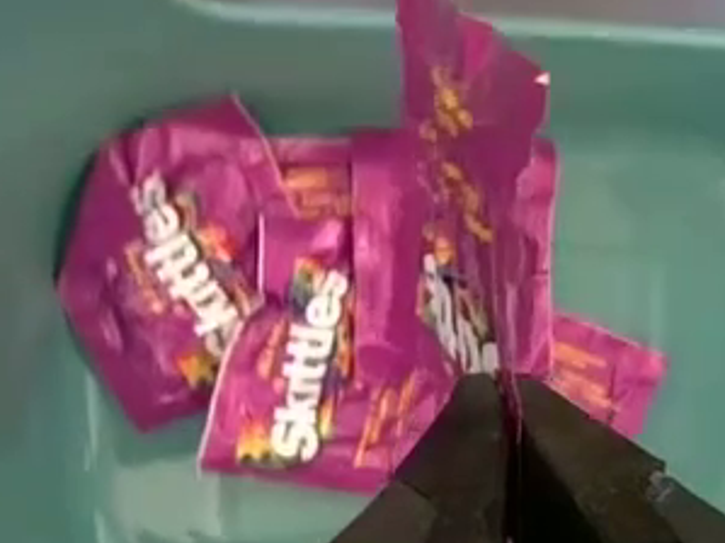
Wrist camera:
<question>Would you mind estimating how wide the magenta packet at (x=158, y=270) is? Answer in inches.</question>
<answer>2.2 in or so.</answer>
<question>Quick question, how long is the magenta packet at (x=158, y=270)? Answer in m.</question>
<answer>0.097 m.</answer>
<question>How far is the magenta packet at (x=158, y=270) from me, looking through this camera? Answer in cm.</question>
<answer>23.5 cm.</answer>
